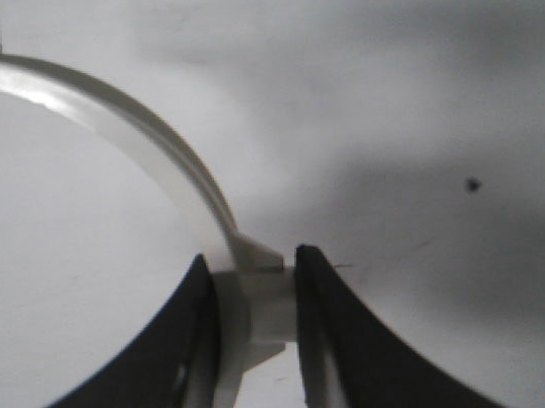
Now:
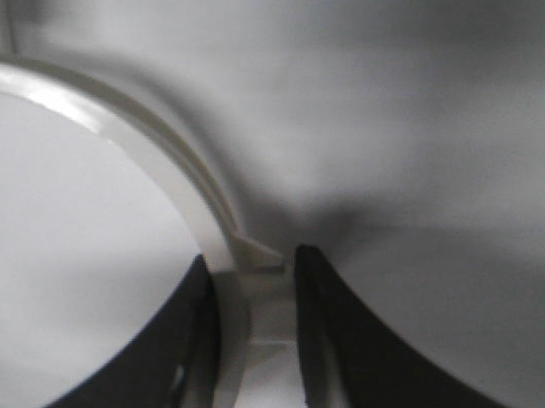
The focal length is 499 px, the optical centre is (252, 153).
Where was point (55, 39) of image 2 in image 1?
out of view
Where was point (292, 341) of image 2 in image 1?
moved
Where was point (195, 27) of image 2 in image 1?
out of view
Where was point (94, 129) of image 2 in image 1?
moved
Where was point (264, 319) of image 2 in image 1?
moved
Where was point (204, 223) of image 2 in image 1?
moved
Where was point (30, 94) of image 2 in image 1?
moved
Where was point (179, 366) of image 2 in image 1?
on the gripper
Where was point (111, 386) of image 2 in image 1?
on the gripper
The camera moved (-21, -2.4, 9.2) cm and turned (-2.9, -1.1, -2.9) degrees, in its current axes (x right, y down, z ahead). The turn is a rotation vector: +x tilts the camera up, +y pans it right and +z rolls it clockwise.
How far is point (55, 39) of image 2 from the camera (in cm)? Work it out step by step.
In image 1: out of view, so can't triangulate
Depth ≈ 12.6 cm
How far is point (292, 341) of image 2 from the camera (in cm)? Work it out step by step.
In image 1: it moved, so can't triangulate
Depth ≈ 11.5 cm
